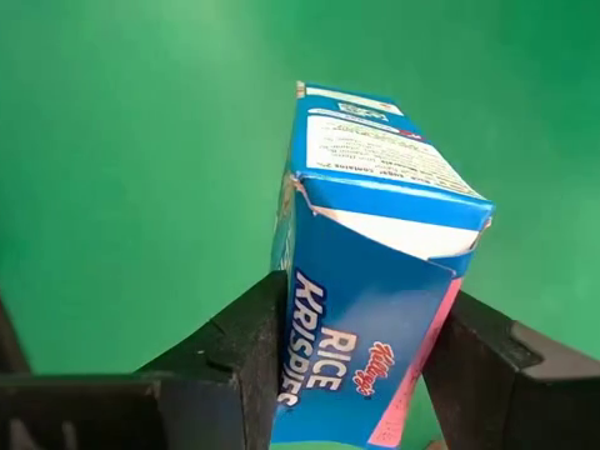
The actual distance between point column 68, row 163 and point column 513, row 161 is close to 13.7 in.
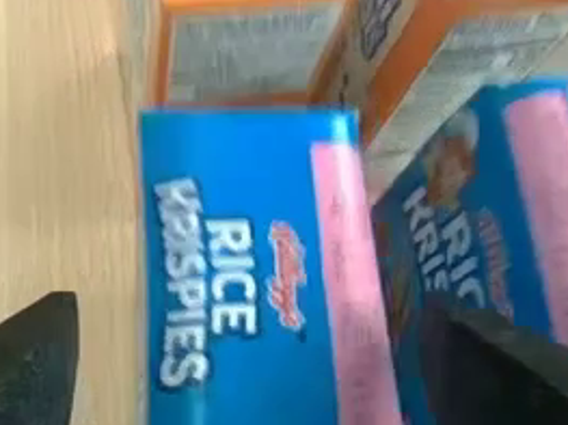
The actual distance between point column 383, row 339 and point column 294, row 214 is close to 1.0 in.
